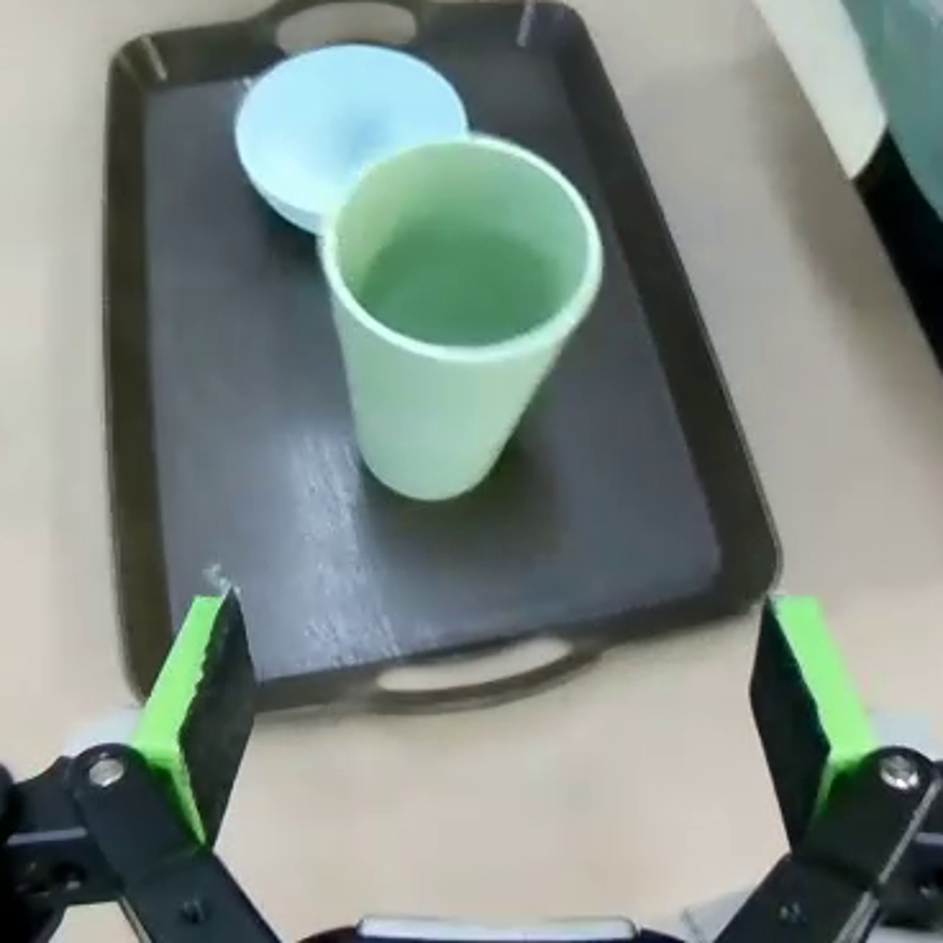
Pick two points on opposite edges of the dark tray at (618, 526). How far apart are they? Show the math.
True size ≈ 28.7 cm
Edges: (109, 370), (698, 316)
Size in the image = √((698 - 109)² + (370 - 316)²) = 591 px
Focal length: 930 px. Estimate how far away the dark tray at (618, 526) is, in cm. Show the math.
Depth = focal length × true size / size in the image = 930 × 28.7 / 591 = 45.2 cm
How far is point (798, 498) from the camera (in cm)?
44.0
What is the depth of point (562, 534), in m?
0.416
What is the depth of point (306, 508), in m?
0.407
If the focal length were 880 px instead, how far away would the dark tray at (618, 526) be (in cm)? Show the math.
Depth = focal length × true size / size in the image = 880 × 28.7 / 591 = 42.7 cm
